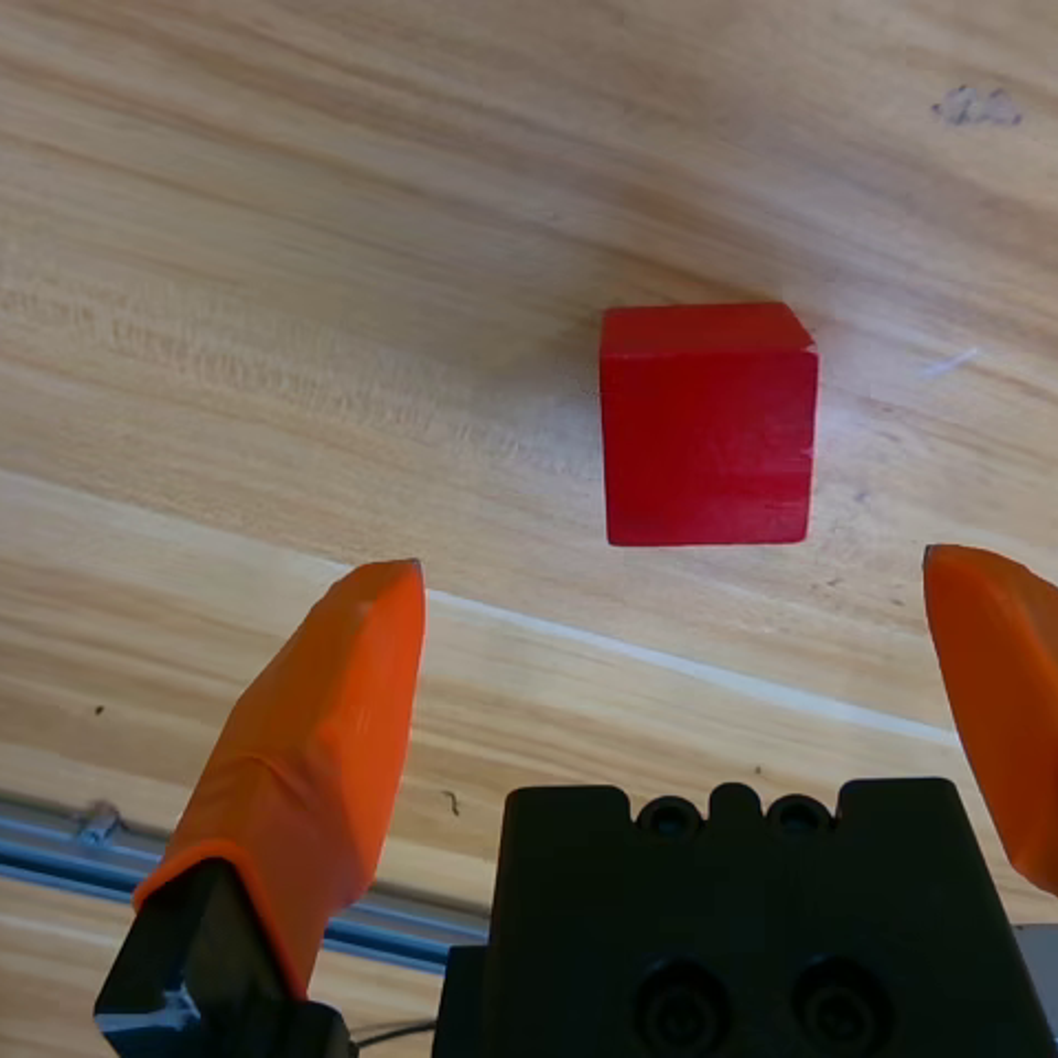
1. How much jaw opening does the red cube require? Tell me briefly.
The red cube: about 39 millimeters.
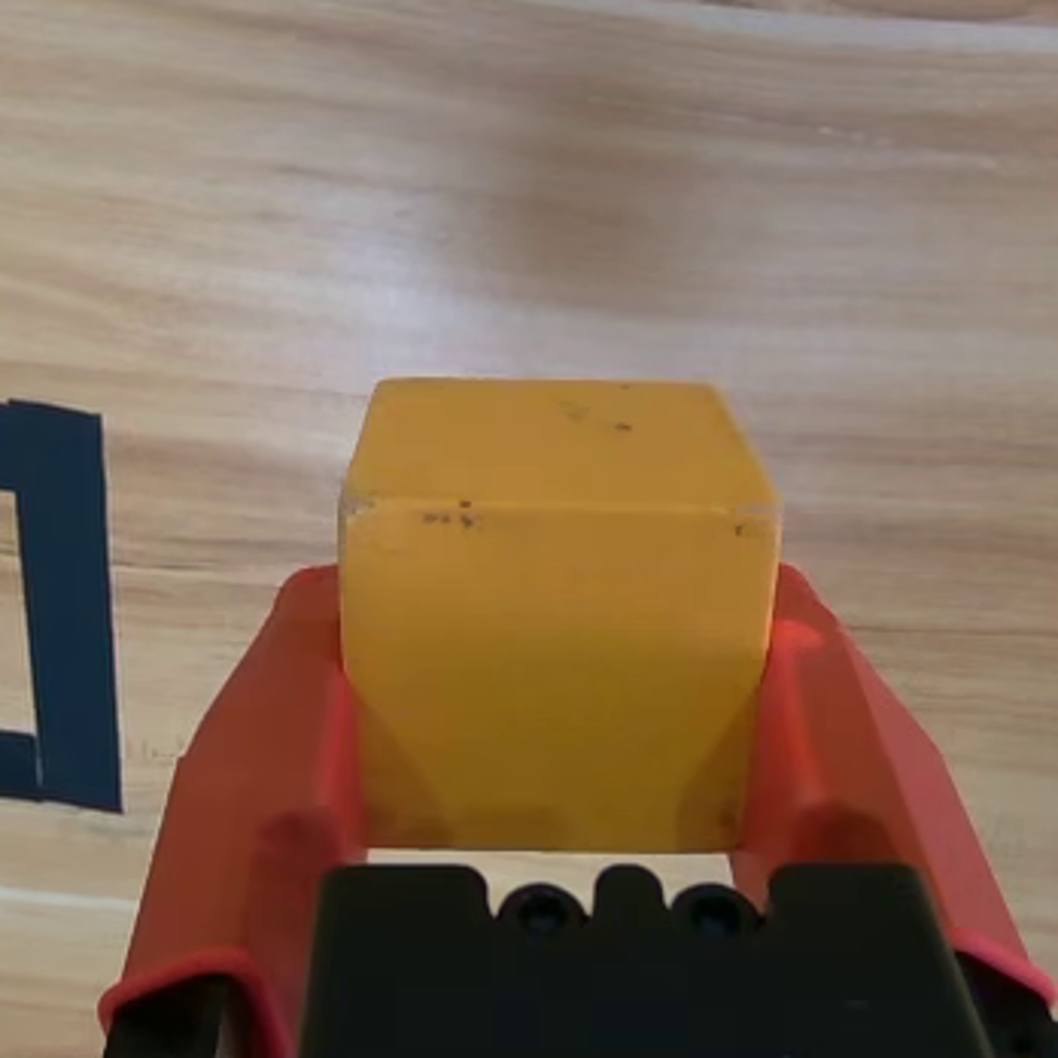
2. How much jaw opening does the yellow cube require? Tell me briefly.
The yellow cube: about 40 millimeters.
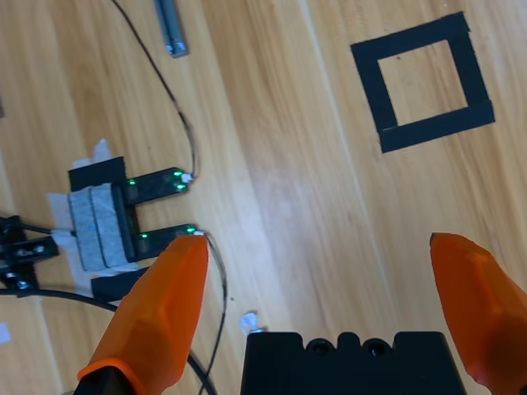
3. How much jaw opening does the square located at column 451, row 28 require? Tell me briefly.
The square located at column 451, row 28: about 101 millimeters.
